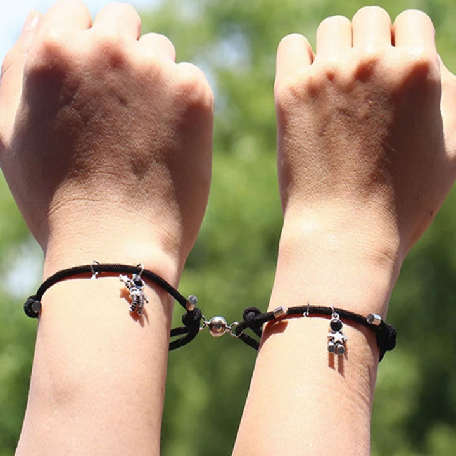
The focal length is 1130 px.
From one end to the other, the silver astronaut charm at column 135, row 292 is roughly 17 millimeters.
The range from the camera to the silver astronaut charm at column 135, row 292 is 453 millimeters.
